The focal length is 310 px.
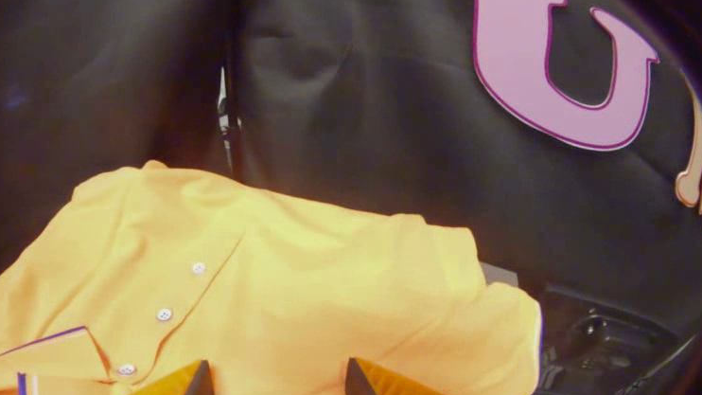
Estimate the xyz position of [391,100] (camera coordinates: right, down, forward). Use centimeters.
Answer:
(6.1, -15.6, 41.7)

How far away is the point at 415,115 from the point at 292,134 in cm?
20.8

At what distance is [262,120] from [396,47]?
0.271m

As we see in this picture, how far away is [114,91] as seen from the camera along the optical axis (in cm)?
31.3

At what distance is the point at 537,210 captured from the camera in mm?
413

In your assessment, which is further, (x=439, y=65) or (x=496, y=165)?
(x=496, y=165)

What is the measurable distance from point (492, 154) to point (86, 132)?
558 millimetres

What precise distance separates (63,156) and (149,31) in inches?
9.29

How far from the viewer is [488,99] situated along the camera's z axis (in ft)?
1.188

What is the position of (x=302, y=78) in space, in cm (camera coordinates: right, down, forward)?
(-6.4, -21.2, 44.2)

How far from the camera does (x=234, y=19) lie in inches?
15.86

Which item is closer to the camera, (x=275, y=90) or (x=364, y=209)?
(x=275, y=90)

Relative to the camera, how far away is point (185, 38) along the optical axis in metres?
0.357

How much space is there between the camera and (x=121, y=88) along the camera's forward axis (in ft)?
1.051

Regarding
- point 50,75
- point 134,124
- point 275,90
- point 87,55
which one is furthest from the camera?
point 275,90

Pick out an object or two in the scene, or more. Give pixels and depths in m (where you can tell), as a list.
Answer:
- yellow-orange polo shirt [257,298]
- pole [223,95]: 0.496 m

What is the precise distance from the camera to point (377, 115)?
438 millimetres

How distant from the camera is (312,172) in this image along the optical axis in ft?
1.767
